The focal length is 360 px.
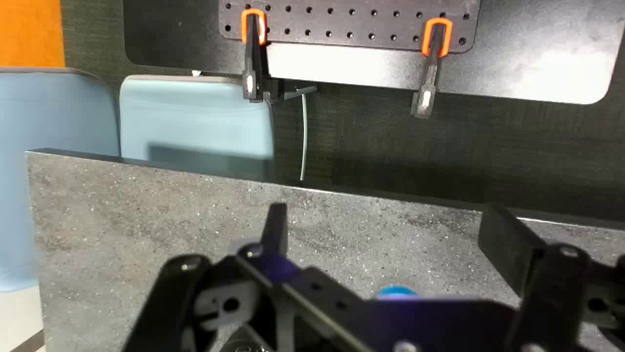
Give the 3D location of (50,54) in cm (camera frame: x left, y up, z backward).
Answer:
(110.3, 50.9, -149.5)

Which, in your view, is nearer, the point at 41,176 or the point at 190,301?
the point at 190,301

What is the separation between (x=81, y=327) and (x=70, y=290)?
0.071 metres

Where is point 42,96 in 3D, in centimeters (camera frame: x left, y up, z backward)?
(51.7, 15.2, -67.9)

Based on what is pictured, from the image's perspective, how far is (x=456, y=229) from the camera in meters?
0.471

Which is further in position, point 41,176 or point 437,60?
point 41,176

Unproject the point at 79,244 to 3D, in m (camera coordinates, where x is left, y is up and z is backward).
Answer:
(0.380, -0.110, -0.579)

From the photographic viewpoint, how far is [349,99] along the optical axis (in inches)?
51.10

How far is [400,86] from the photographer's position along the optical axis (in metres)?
0.459

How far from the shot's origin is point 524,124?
3.966 ft

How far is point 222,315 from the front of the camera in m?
0.113

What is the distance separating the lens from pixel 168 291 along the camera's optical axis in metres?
0.095

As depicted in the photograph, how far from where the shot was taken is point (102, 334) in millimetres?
610

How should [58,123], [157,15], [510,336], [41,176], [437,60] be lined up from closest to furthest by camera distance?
[510,336] < [437,60] < [157,15] < [41,176] < [58,123]

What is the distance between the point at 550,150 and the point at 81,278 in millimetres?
1357

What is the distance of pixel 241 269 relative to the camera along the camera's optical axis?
110 millimetres

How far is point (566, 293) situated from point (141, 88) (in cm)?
82.5

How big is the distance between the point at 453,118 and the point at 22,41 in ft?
5.375

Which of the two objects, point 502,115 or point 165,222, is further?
point 502,115

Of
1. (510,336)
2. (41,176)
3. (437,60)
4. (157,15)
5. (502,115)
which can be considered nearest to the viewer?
(510,336)

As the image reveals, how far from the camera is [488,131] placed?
4.050 ft

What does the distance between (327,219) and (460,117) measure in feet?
3.042

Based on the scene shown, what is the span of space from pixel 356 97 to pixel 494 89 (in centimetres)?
87.6
